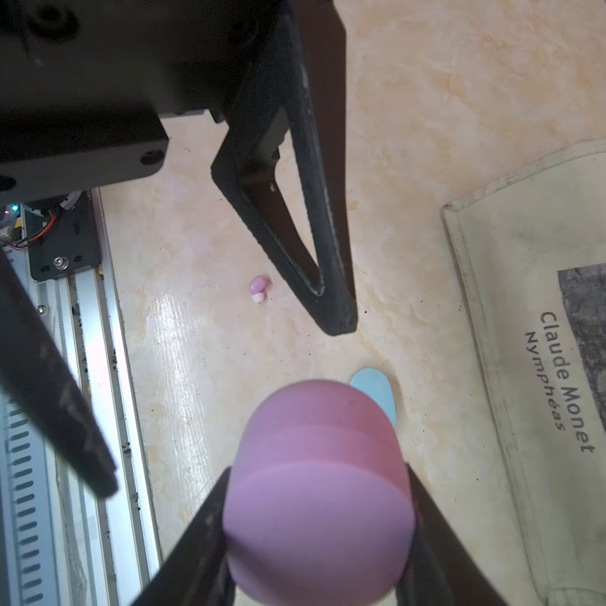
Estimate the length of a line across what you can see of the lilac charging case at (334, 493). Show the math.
True size ≈ 3.8 cm
Opposite edges: (227, 493), (410, 493)
Size in pixels = 410 - 227 = 183 px
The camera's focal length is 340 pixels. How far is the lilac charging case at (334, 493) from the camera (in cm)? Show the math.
Distance = focal length × true size / size in pixels = 340 × 3.8 / 183 = 7.1 cm
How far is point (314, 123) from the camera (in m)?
0.080
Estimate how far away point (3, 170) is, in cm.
7.5
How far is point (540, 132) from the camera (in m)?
0.418
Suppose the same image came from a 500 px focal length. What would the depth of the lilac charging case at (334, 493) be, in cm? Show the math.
Distance = focal length × true size / size in pixels = 500 × 3.8 / 183 = 10.4 cm
